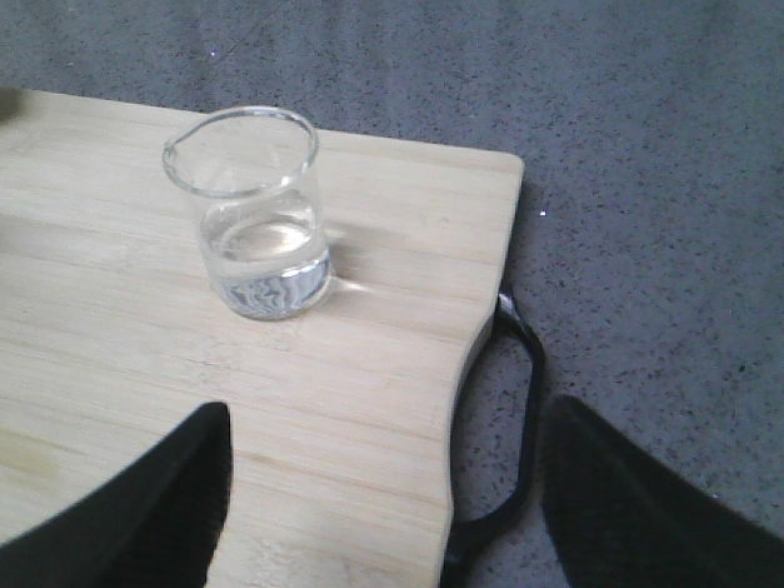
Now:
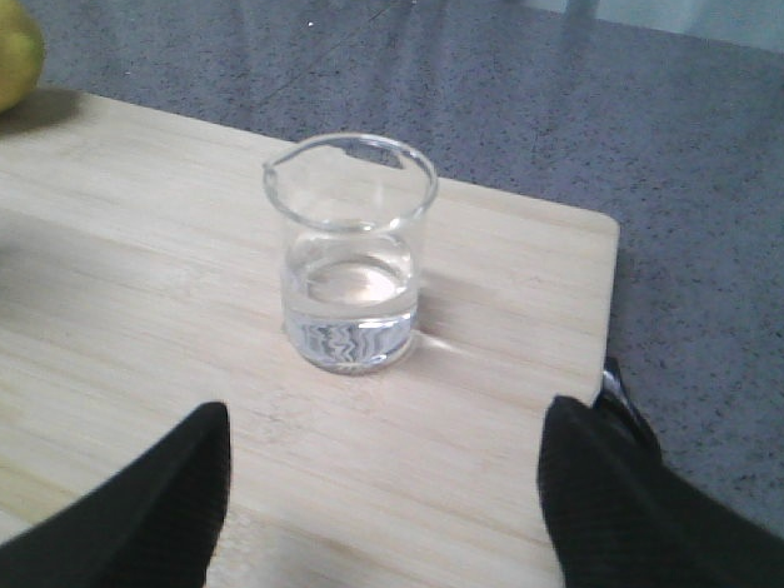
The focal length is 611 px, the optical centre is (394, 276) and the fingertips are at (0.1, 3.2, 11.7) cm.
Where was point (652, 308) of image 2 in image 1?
[556, 235]
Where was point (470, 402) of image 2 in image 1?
[378, 332]
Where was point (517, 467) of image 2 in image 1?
[416, 381]
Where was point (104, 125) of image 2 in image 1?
[46, 119]
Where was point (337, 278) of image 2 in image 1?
[250, 239]
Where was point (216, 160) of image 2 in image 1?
[152, 141]
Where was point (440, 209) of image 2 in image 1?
[359, 165]
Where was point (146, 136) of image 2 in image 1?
[86, 125]
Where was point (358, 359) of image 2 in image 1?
[279, 307]
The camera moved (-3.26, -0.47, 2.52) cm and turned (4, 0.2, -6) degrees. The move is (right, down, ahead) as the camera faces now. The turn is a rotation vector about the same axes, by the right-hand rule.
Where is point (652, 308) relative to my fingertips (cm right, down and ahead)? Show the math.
Match in image 1: (556, 235)
Lens distortion: small
Without the rotation = (556, 235) rotated by (-4, -0.2, 6) degrees = (555, 295)
Shift in x = 555 - 652 = -97 px
Pixels from centre = 555 - 394 = 161 px
Depth = (focal length * move right - pixels from centre * move ahead) / shift = (611 * (-3.26) - 161 * 2.52) / (-97) = (-1991.86 - 405.72) / (-97) = -2397.58 / (-97) = 24.7 cm
Right of the camera = (x - centre x) * depth / focal length = (652 - 394) * 24.7 / 611 = 10.4 cm
Down from the camera = (y - centre y) * depth / focal length = (308 - 276) * 24.7 / 611 = 1.3 cm
From the fingertips = (right, down, depth) - fingertips = (10.4, 1.3, 24.7) - (0.1, 3.2, 11.7) = (10.3, -1.9, 13.0) cm
Between the fingers? no
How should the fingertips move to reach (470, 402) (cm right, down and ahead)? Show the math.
Match in image 1: (378, 332)
Lens distortion: small
Without the rotation = (378, 332) rotated by (-4, -0.2, 6) degrees = (368, 373)
Shift in x = 368 - 470 = -102 px
Pixels from centre = 368 - 394 = -26 px
Depth = (focal length * move right - pixels from centre * move ahead) / shift = (611 * (-3.26) - (-26) * 2.52) / (-102) = (-1991.86 - (-65.52)) / (-102) = -1926.34 / (-102) = 18.9 cm
Right of the camera = (x - centre x) * depth / focal length = (470 - 394) * 18.9 / 611 = 2.4 cm
Down from the camera = (y - centre y) * depth / focal length = (402 - 276) * 18.9 / 611 = 3.9 cm
From the fingertips = (right, down, depth) - fingertips = (2.4, 3.9, 18.9) - (0.1, 3.2, 11.7) = (2.3, 0.7, 7.2) cm
Between the fingers? no
